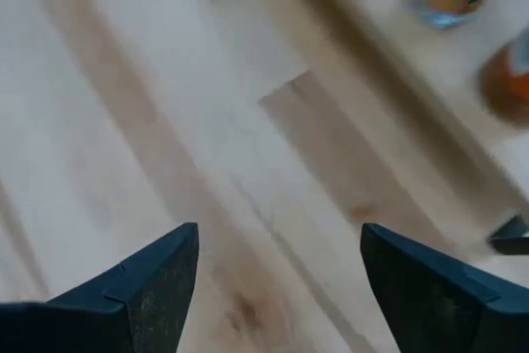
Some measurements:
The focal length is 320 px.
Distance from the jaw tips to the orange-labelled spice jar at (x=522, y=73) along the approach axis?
5.6 cm.
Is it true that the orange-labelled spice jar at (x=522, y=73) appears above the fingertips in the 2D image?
Yes.
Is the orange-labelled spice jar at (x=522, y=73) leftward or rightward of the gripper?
Right.
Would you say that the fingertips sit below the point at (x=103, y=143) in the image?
Yes.
